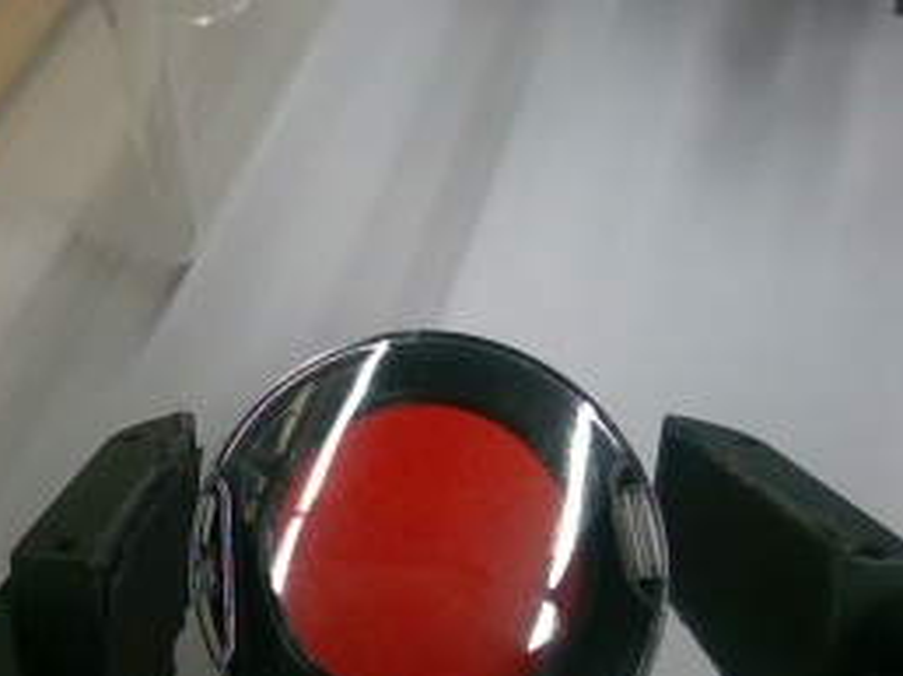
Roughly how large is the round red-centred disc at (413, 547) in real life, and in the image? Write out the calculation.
Real span ≈ 3.4 cm
Edges: (316, 450), (537, 670)
Apparent span = √((537 − 316)² + (670 − 450)²) = 312 px
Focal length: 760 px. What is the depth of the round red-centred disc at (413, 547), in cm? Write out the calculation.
Depth = focal length × real span / apparent span = 760 × 3.4 / 312 = 8.3 cm
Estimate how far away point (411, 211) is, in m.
0.209
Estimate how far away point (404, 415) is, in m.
0.088
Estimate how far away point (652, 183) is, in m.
0.218
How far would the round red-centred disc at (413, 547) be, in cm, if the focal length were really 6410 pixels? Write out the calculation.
Depth = focal length × real span / apparent span = 6410 × 3.4 / 312 = 69.9 cm
